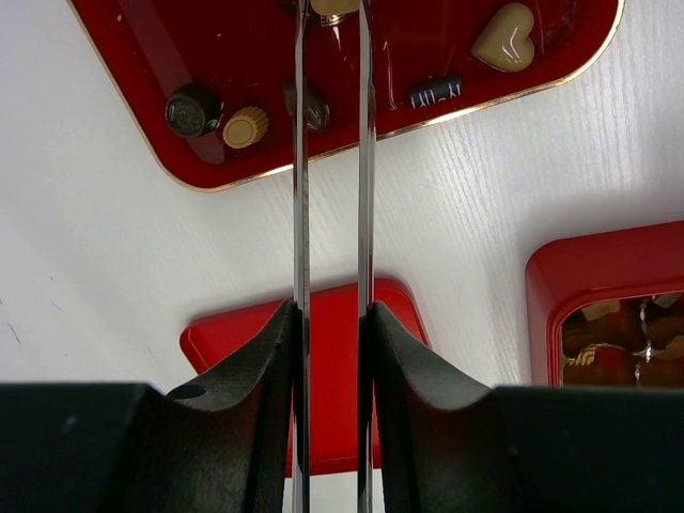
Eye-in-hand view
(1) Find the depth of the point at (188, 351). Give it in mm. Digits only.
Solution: 329
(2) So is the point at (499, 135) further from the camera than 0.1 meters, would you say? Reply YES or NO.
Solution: YES
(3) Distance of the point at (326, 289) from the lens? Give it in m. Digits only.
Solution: 0.289
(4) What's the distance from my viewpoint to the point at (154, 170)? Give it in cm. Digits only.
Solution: 26.3
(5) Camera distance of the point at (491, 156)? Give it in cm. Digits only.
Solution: 23.0
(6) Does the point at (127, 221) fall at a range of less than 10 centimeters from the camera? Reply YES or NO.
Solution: NO
